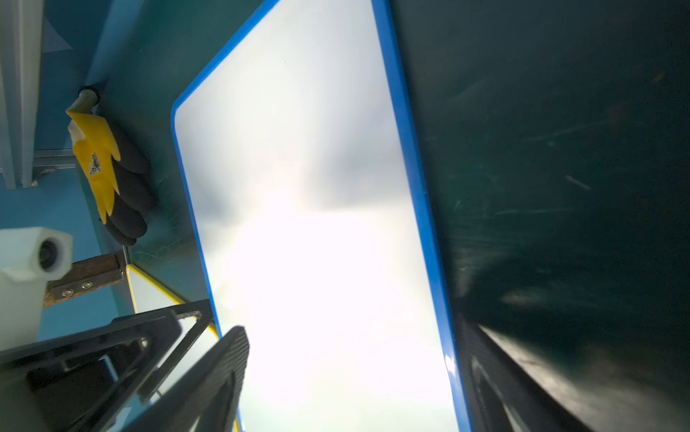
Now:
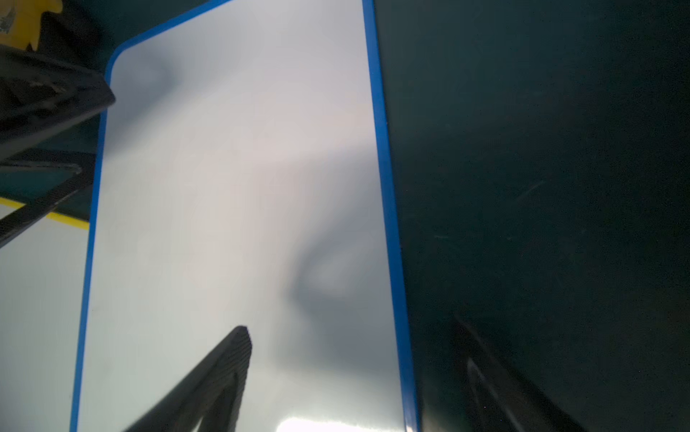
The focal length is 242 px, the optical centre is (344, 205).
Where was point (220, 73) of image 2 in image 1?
[229, 232]
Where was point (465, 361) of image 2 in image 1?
on the gripper
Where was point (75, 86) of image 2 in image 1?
moved
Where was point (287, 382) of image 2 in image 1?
out of view
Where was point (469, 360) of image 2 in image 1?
on the gripper
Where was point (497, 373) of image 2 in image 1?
on the gripper
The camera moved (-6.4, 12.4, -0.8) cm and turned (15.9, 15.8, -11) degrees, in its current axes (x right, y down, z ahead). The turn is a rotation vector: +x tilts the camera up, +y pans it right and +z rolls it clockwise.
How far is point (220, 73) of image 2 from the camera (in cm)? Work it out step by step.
Same point in image 1: (229, 232)
Lens distortion: small, but non-square pixels can throw off triangulation
Estimated depth ≈ 15.6 cm
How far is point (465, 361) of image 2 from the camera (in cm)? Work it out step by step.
Same point in image 1: it moves with the camera, so can't triangulate
Estimated depth ≈ 9.3 cm
